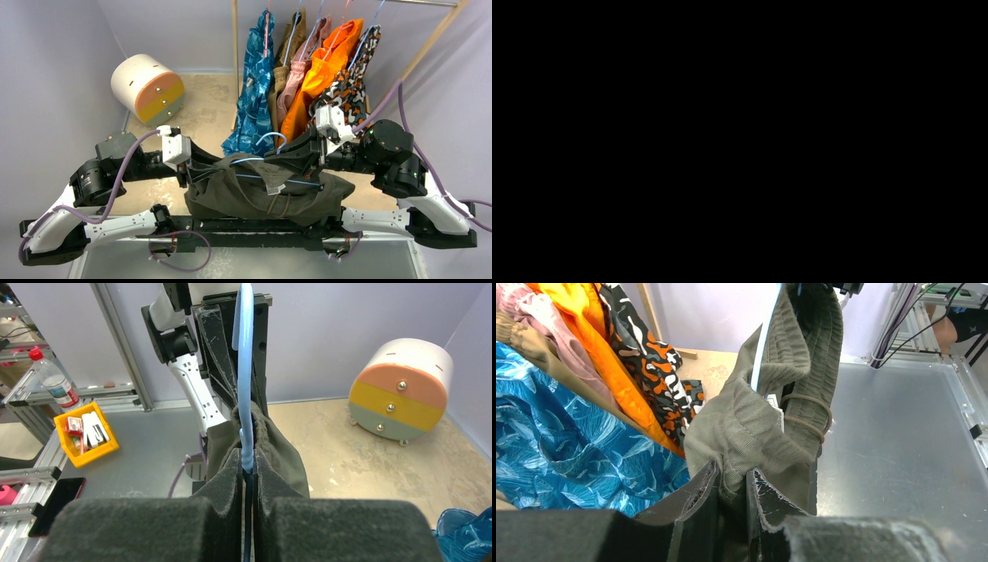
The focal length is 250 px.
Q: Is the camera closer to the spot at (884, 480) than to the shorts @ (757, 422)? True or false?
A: False.
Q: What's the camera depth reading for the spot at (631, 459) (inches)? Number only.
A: 16.1
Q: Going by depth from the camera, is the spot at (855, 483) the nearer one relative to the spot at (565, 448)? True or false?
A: False.
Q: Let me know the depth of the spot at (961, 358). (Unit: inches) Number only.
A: 31.7
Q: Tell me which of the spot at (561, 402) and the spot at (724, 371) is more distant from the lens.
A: spot at (724, 371)
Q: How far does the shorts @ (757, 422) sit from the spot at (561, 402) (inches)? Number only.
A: 11.0
